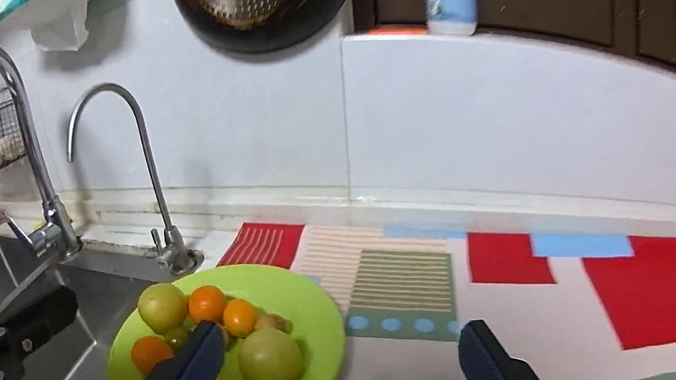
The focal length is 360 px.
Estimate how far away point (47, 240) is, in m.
0.44
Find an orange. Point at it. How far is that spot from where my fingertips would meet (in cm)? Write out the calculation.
Where the fingertips would meet: at (344, 322), depth: about 12.9 cm
Orange: at (238, 312), depth: about 30.6 cm
Ahead = object depth - fingertip depth = 30.6 - 12.9 = 17.7 cm
Right of the fingertips: about -9.4 cm
Down from the fingertips: about 4.3 cm
Total distance = sqrt(ahead^2 + right^2 + down^2) = sqrt(17.7^2 + (-9.4)^2 + 4.3^2) = 20.5 cm
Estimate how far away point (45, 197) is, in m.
0.45
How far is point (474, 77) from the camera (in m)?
0.36
